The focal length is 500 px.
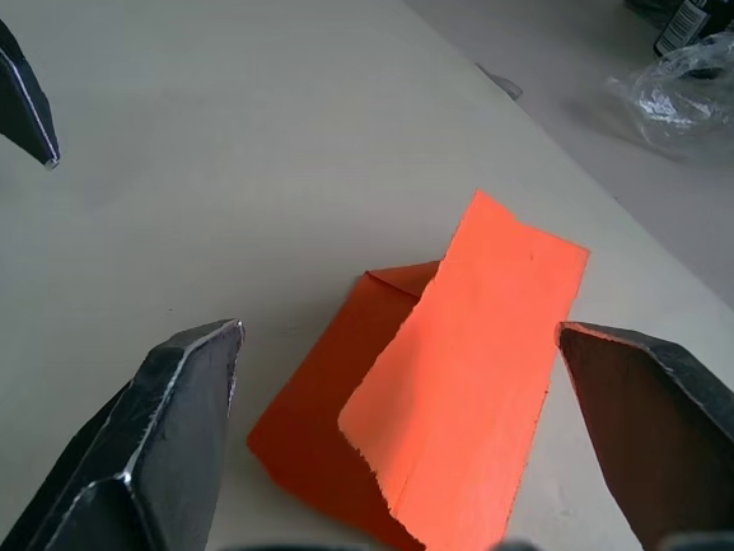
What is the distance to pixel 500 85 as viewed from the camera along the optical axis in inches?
10.67

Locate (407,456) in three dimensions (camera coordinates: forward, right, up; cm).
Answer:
(10.1, 0.8, -3.7)

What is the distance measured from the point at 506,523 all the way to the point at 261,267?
0.103 metres

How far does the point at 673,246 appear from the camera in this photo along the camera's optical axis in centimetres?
21.3

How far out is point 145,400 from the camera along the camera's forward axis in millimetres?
66

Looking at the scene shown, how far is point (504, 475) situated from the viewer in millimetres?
122

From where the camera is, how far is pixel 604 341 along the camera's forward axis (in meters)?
0.087

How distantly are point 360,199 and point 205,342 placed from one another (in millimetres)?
120

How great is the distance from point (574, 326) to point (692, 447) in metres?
0.045

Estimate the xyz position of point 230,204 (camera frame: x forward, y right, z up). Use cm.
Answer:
(17.7, -4.8, 2.5)

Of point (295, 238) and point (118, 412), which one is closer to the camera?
point (118, 412)

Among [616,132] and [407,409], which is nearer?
[407,409]

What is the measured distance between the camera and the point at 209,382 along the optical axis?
0.083 metres

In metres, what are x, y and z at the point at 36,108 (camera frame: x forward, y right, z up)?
(0.147, -0.099, 0.050)

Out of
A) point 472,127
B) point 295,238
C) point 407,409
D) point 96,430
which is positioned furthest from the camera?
point 472,127

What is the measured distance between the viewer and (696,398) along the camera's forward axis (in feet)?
0.211

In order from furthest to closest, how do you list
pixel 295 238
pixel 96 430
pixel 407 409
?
pixel 295 238 > pixel 407 409 > pixel 96 430

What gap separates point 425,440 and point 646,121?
221 mm

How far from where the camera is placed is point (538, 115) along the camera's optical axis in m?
0.257

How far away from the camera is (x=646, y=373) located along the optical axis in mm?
74

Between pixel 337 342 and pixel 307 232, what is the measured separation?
4.5 cm

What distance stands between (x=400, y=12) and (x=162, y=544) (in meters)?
0.316

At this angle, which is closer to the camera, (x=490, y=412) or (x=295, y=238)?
(x=490, y=412)
